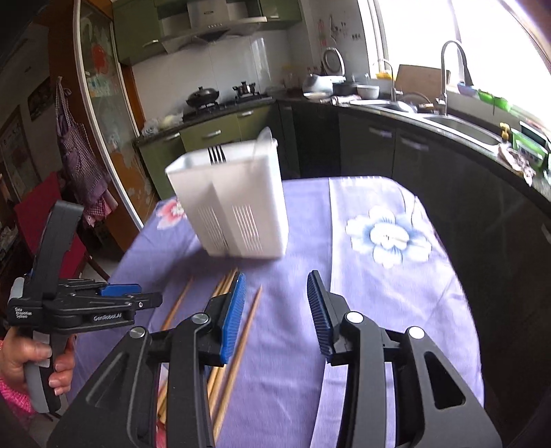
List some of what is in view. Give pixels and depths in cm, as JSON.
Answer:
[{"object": "purple flowered tablecloth", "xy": [379, 293], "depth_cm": 23.4}, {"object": "fork", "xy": [215, 153], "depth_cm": 27.9}, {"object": "white utensil holder", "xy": [234, 203], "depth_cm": 25.7}]

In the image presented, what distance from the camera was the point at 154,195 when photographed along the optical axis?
1703 mm

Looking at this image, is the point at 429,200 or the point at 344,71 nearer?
the point at 429,200

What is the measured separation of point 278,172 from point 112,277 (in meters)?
0.384

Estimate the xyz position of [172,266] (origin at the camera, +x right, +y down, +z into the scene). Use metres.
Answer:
(-0.176, 0.068, 0.335)

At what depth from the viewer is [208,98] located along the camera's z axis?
1.584 meters

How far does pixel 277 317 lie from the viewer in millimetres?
238

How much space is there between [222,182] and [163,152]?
1.681 meters

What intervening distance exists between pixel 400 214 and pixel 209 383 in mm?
390

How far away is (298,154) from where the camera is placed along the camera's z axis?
1701 millimetres

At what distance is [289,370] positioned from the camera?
18.4cm

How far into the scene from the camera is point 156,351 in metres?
0.061

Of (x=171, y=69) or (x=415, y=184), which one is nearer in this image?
(x=415, y=184)

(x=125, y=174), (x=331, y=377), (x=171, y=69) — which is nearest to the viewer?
(x=331, y=377)

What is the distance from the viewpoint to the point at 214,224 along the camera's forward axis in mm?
290

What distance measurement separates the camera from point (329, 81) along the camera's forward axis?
123.3 centimetres

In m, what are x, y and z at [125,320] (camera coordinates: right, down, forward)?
(-0.135, 0.085, 0.145)

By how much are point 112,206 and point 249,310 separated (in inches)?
55.29
